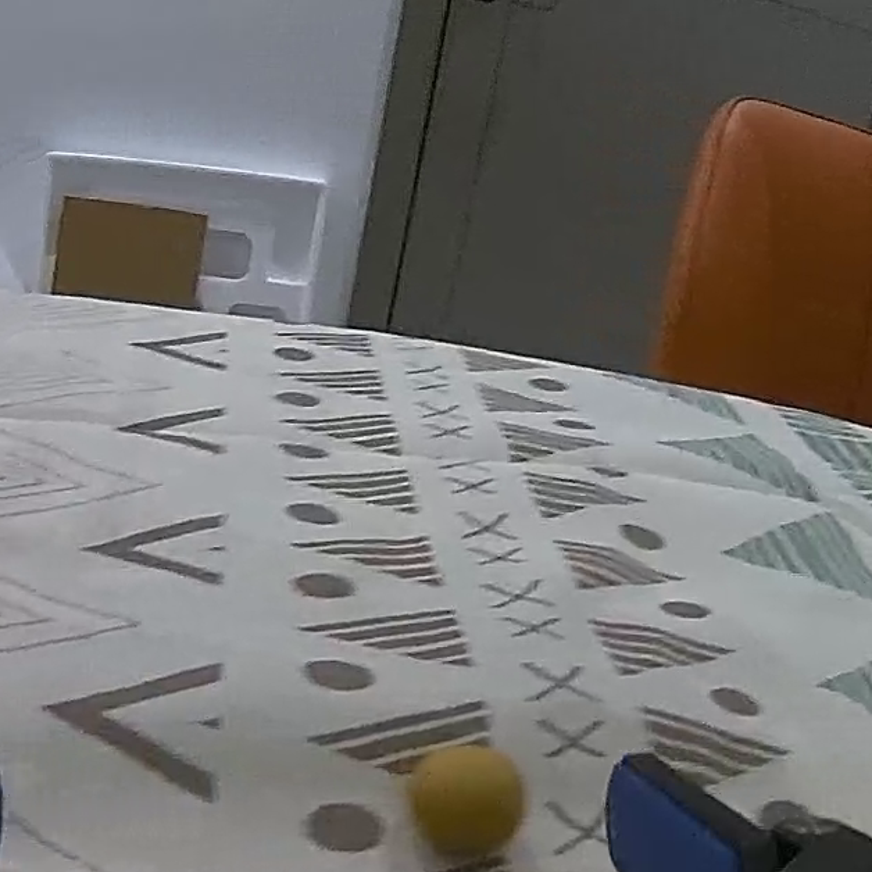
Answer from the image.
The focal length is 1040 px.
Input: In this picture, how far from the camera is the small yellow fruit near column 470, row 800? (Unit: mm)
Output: 231mm.
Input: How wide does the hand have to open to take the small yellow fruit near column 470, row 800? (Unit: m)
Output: 0.027m.
